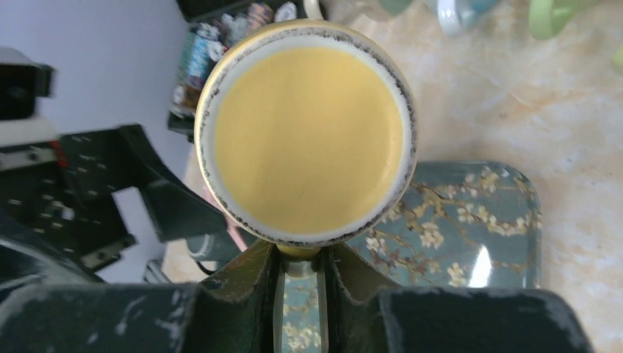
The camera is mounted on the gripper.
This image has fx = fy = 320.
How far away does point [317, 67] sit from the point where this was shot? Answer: ~2.9 in
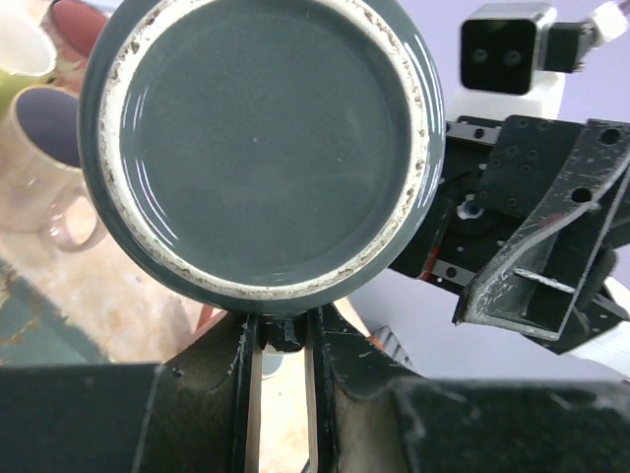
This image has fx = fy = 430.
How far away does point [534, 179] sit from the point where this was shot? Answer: ~8.6 in
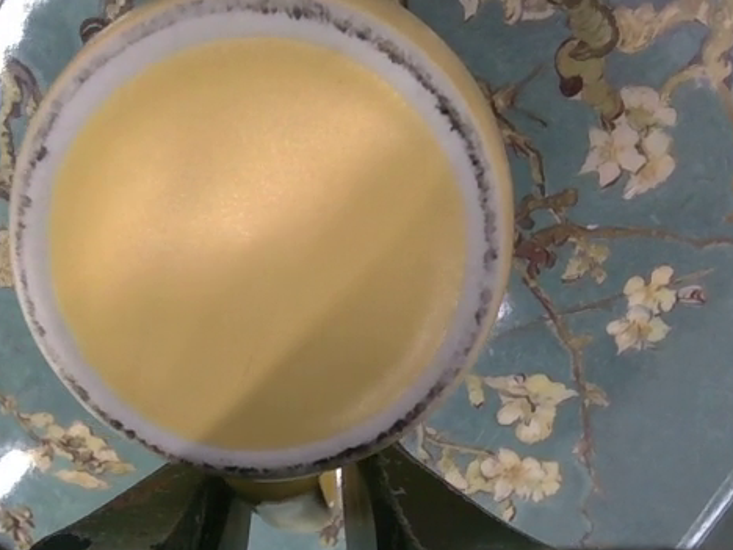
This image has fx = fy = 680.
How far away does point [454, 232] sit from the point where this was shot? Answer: ~3.0 in
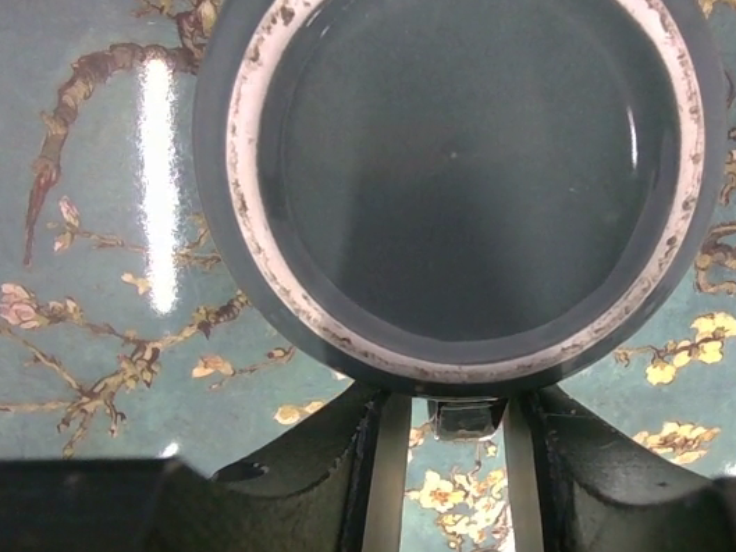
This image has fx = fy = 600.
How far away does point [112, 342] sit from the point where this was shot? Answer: ~7.8 in
